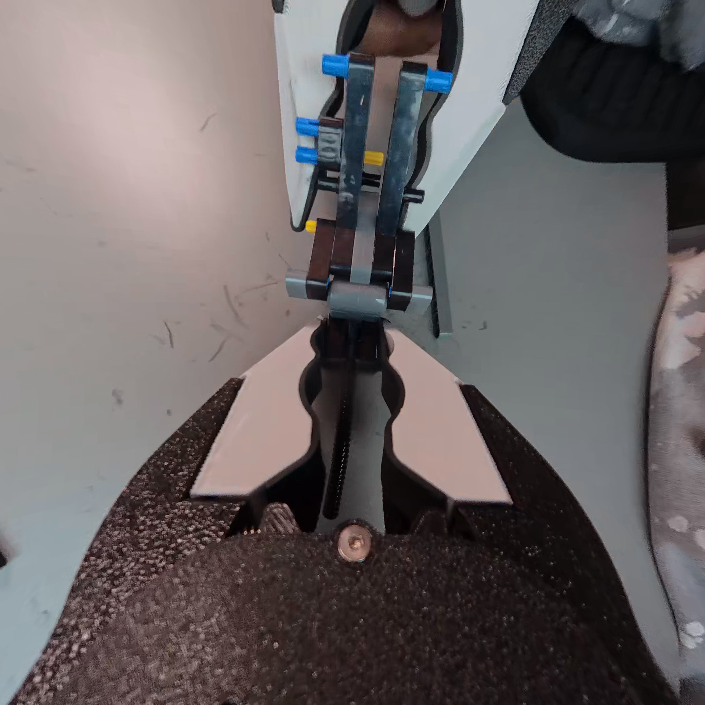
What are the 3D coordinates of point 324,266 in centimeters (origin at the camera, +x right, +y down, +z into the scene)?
(-1.1, -3.3, 11.4)

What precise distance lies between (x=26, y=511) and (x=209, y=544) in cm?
13.1

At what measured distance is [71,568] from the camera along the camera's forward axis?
122 mm

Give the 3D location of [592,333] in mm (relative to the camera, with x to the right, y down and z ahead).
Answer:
(155, -12, 191)

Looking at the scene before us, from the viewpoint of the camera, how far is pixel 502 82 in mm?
99

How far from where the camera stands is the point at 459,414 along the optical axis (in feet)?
0.273

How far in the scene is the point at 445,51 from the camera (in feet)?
0.345

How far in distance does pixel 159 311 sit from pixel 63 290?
4.2cm

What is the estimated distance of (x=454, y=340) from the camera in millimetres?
173

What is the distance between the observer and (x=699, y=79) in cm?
22.7

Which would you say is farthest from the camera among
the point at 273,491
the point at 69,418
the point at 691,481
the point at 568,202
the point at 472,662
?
the point at 568,202

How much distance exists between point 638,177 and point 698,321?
0.119m

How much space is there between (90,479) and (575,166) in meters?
0.346

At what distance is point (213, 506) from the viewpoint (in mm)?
61

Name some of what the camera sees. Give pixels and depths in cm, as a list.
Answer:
- grey table (133, 228): 15.1 cm

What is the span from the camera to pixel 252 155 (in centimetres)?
17.0

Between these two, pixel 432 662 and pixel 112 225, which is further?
pixel 112 225

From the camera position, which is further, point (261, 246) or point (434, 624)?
point (261, 246)
